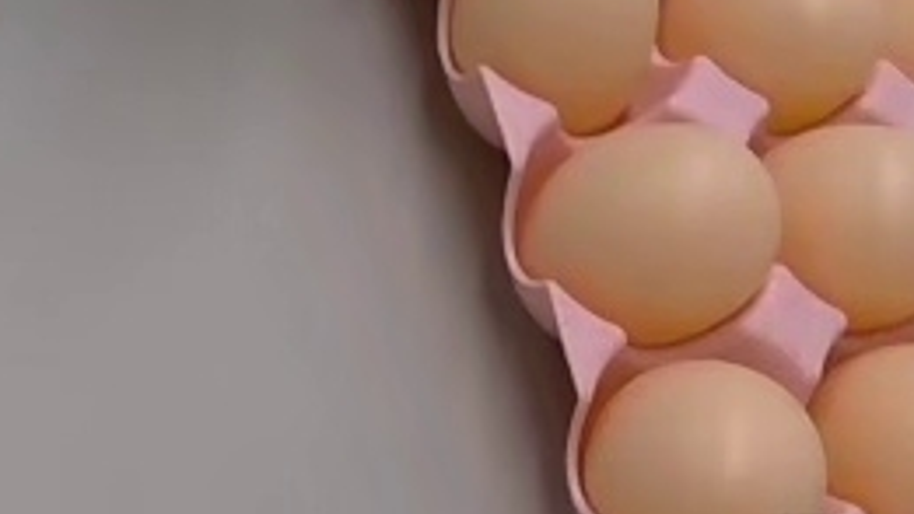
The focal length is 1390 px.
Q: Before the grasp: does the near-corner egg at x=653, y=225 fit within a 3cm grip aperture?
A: No
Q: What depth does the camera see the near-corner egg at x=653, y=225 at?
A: 0.235m or so.
